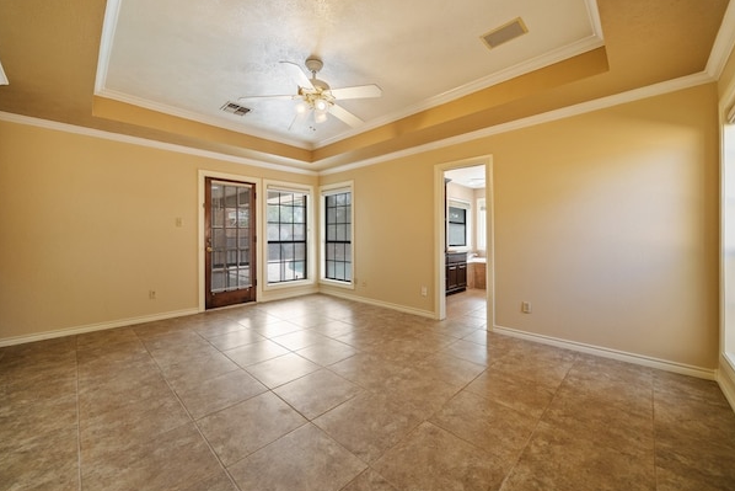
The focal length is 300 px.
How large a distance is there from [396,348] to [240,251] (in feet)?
11.1

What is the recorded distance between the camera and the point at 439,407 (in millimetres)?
2191

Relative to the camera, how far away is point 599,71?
2.52 metres

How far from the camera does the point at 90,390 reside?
2396 mm

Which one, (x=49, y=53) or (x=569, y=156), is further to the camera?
(x=569, y=156)

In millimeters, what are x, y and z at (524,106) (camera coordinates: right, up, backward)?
(1638, 1459, -3129)

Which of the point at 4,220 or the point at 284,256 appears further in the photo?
the point at 284,256

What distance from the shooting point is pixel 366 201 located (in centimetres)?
543

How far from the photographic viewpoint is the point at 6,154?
3.28 metres

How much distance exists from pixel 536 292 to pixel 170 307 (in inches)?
197

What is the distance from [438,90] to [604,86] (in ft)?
5.05

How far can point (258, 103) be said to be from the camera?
369cm

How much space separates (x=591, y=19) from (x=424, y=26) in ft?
4.05

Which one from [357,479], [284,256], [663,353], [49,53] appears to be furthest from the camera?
[284,256]

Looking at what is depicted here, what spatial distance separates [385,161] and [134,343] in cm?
424

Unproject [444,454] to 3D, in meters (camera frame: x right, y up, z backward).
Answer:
(0.43, -1.18, -1.73)

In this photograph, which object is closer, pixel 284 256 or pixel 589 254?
pixel 589 254

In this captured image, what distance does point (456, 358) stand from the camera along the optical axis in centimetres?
305

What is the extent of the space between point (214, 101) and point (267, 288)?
325 centimetres

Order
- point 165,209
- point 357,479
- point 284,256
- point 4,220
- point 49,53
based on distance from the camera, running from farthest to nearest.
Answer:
point 284,256 → point 165,209 → point 4,220 → point 49,53 → point 357,479

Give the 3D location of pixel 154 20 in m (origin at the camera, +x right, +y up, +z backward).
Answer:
(-1.63, 1.72, -2.24)

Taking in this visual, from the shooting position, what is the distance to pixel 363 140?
457 cm

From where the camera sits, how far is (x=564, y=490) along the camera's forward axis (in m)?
1.50
